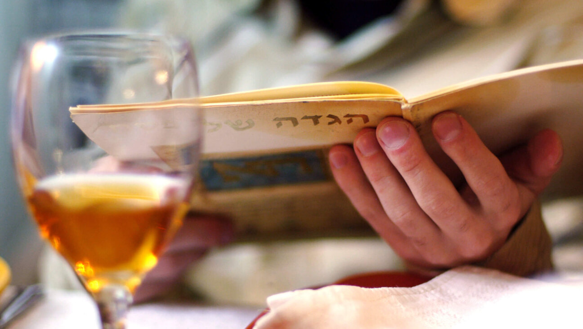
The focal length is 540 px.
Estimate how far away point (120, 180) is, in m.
0.21
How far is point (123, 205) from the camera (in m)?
0.20
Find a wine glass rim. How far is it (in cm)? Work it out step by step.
Position in the image: (107, 35)
Edges: (23, 42), (184, 37)
Apparent size = sqrt((184 - 23)^2 + (42 - 37)^2) = 161 px
True size: about 6.4 cm
Distance = focal length * true size / apparent size = 540 * 6.4 / 161 = 21.5 cm
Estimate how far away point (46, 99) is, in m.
0.20
